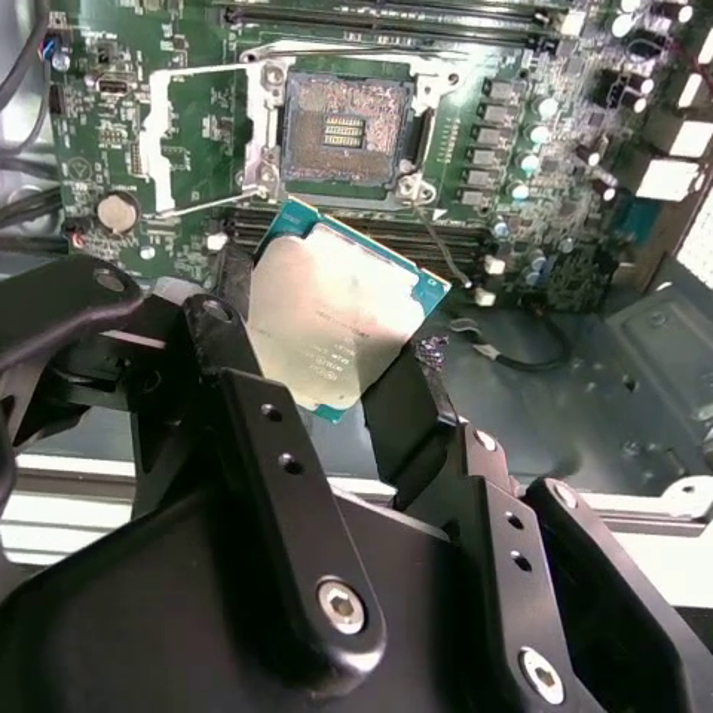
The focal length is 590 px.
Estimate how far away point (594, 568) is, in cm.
9.8
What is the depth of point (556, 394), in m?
0.284
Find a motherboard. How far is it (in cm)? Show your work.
Pixel: (505, 132)
Edge pixels: (58, 155), (703, 155)
Apparent size = 703 − 58 = 645 px
True size ≈ 30.3 cm
Distance = focal length × true size / apparent size = 590 × 30.3 / 645 = 27.7 cm
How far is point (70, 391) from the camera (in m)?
0.102
